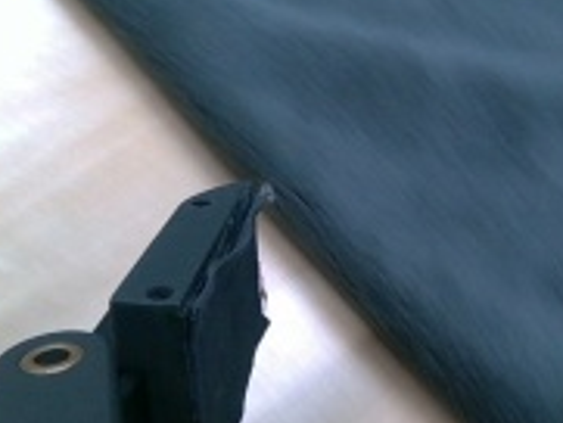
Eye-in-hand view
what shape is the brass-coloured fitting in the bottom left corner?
Round, like a ring
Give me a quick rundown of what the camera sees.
A black gripper finger with a ragged dark covering on its inner side comes in from the lower left. A dark blue-grey piece of fabric fills the upper right, lying on a pale surface. The image is fairly soft and blurry.
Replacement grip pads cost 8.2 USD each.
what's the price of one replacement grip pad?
8.2 USD
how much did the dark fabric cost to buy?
Can't tell from a photo
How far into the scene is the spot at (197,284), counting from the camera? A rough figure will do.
8 cm
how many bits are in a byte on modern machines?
Eight
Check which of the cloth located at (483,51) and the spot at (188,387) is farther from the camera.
the cloth located at (483,51)
